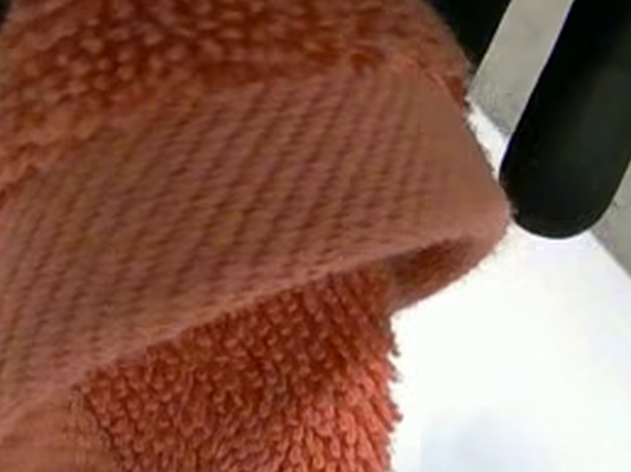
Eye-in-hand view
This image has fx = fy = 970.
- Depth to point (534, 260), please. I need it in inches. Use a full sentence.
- Point (534, 260) appears at a camera distance of 21 inches.
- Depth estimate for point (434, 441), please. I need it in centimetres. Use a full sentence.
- The depth of point (434, 441) is 34 centimetres.
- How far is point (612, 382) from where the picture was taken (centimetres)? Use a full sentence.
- Point (612, 382) sits 49 centimetres from the camera.
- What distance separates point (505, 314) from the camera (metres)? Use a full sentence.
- Along the camera's viewing axis, point (505, 314) is 0.45 metres out.
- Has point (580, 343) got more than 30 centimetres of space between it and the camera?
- yes
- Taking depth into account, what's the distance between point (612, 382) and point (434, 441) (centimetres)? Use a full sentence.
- The Euclidean distance from point (612, 382) to point (434, 441) measures 18 centimetres.
